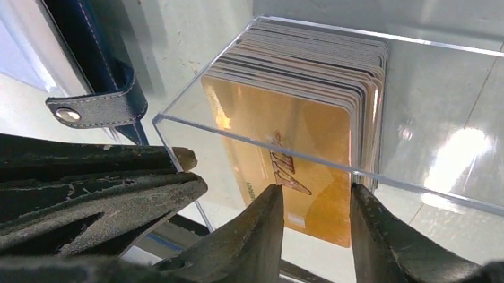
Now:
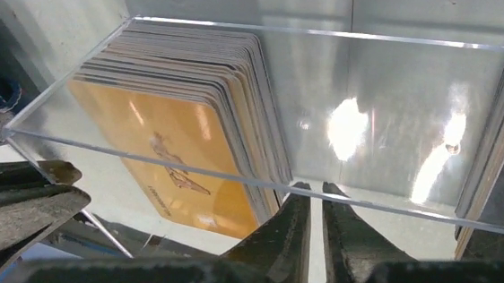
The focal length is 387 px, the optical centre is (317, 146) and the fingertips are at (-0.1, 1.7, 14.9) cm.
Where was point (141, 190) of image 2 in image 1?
[236, 185]
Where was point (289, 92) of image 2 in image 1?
[399, 101]
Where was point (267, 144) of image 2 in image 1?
[374, 150]
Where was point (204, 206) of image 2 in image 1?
[300, 206]
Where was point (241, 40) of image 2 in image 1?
[374, 48]
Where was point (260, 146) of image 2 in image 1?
[371, 151]
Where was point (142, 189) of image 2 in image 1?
[238, 184]
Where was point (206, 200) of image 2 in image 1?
[305, 200]
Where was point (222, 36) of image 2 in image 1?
[354, 42]
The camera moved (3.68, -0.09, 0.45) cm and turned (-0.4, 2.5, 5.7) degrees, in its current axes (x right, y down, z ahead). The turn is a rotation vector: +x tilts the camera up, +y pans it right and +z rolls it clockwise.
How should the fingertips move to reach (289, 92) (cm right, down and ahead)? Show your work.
Same point in image 1: (399, 101)
Lens distortion: small
Corrected for the turn = (399, 101) rotated by (0.4, -2.5, -5.7) degrees = (377, 92)
Disparity in x = 377 - 289 = 88 px
Pixels from centre = 377 - 317 = 60 px
Depth = (focal length * move right - pixels from centre * move ahead) / disparity = (387 * 3.68 - 60 * 0.45) / 88 = (1424.16 - 27) / 88 = 1397.16 / 88 = 15.9 cm
Right of the camera = (x - centre x) * depth / focal length = (289 - 317) * 15.9 / 387 = -1.2 cm
Down from the camera = (y - centre y) * depth / focal length = (92 - 146) * 15.9 / 387 = -2.2 cm
Offset = (right, down, depth) - fingertips = (-1.2, -2.2, 15.9) - (-0.1, 1.7, 14.9) = (-1.1, -3.9, 1.0) cm
Between the fingers? no
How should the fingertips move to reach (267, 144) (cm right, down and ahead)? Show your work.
Same point in image 1: (374, 150)
Lens distortion: small
Corrected for the turn = (374, 150) rotated by (0.4, -2.5, -5.7) degrees = (357, 142)
Disparity in x = 357 - 267 = 90 px
Pixels from centre = 357 - 317 = 40 px
Depth = (focal length * move right - pixels from centre * move ahead) / disparity = (387 * 3.68 - 40 * 0.45) / 90 = (1424.16 - 18) / 90 = 1406.16 / 90 = 15.6 cm
Right of the camera = (x - centre x) * depth / focal length = (267 - 317) * 15.6 / 387 = -2.0 cm
Down from the camera = (y - centre y) * depth / focal length = (144 - 146) * 15.6 / 387 = -0.1 cm
Offset = (right, down, depth) - fingertips = (-2.0, -0.1, 15.6) - (-0.1, 1.7, 14.9) = (-1.9, -1.8, 0.7) cm
Between the fingers? no
